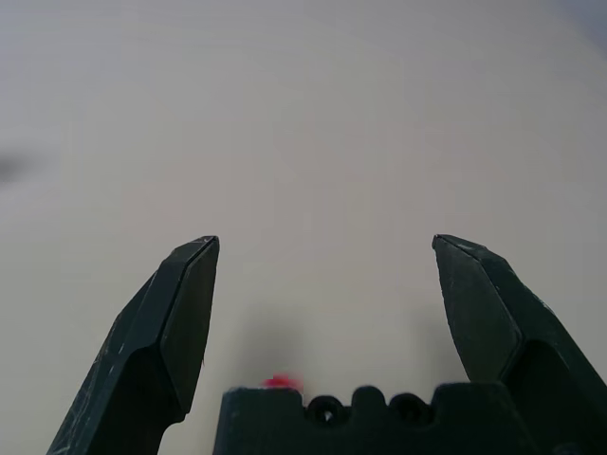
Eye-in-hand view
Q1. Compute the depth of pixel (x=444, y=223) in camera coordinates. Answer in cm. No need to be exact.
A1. Around 22 centimetres.

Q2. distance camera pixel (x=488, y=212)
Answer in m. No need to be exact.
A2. Around 0.23 metres.

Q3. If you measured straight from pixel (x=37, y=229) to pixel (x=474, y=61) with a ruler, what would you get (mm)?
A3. Around 436 millimetres.

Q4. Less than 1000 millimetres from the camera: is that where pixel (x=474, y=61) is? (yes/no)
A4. Yes.

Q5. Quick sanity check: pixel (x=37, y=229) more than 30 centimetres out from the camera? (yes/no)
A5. No.

